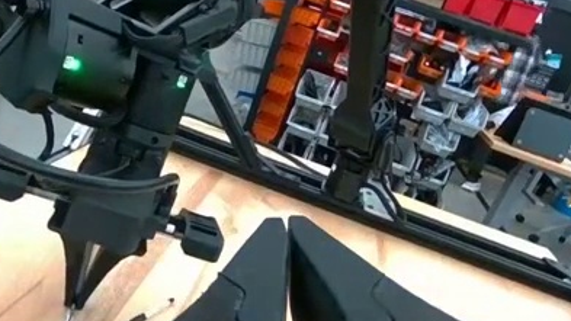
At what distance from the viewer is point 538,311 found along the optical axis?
63.1cm

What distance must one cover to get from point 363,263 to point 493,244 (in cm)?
73.7

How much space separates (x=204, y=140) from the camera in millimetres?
725

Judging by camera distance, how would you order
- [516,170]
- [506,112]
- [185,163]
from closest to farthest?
[185,163] → [506,112] → [516,170]

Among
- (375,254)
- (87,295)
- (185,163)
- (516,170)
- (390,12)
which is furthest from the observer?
(516,170)

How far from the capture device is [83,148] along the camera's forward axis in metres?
0.605

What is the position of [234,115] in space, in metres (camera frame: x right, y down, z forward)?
(-0.075, -0.065, 0.674)

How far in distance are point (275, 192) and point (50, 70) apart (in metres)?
0.460

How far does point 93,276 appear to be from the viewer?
35.7cm

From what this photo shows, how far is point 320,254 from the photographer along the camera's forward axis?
0.274ft

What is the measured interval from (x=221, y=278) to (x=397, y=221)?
64.5 centimetres

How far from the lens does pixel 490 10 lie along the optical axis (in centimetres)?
204.2

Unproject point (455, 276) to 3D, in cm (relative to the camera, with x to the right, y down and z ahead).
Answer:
(21.8, 15.1, 63.9)

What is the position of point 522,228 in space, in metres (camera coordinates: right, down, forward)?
(1.655, 0.480, 3.511)

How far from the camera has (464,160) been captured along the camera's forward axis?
2.244 m

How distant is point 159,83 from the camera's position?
30.3 cm

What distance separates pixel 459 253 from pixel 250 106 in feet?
7.105

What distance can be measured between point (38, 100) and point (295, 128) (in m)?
2.079

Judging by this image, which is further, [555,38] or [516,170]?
[555,38]

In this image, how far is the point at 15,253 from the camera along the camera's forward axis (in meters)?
0.386

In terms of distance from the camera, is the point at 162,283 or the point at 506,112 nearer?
the point at 162,283

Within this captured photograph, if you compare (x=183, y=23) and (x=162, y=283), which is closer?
(x=183, y=23)

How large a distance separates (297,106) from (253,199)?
170.6 centimetres
